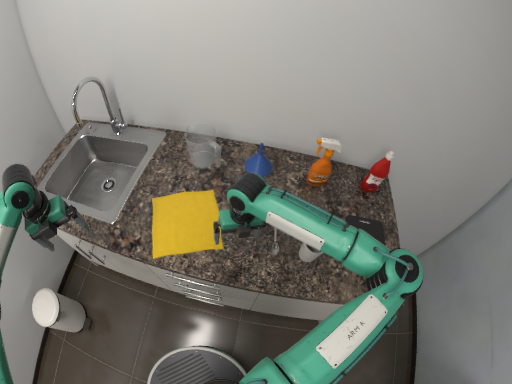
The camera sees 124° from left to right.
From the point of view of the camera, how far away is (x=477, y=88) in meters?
0.56

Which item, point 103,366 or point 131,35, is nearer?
point 131,35

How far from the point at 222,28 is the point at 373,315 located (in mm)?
864

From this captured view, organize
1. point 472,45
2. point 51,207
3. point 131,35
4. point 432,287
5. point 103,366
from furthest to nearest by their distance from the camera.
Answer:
point 432,287 > point 103,366 > point 131,35 > point 472,45 > point 51,207

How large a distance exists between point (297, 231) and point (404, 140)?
2.412 ft

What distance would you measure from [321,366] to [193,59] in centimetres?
94.1

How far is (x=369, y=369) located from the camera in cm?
120.5

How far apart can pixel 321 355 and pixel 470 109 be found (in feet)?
3.33

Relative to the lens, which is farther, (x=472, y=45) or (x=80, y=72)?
(x=80, y=72)

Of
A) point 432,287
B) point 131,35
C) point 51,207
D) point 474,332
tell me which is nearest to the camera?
point 51,207

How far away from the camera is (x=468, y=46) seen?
1.503 ft

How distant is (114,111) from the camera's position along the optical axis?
1.00m

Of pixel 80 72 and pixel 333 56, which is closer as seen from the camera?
pixel 333 56

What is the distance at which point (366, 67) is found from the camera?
661 mm

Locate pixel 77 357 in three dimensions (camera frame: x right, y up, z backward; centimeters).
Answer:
(-125.0, -115.9, -103.2)

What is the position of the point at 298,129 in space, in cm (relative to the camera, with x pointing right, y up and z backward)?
(17.4, 25.6, -93.7)

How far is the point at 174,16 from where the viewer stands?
2.028 feet

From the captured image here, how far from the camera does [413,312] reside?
4.729ft

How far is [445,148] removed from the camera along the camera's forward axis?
81.4 cm

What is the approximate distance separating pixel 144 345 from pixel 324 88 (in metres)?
1.74

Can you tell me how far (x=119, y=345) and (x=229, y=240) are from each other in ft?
4.15

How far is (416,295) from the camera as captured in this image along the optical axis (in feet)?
4.89

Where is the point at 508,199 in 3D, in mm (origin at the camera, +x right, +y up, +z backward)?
(1445, -43, -800)
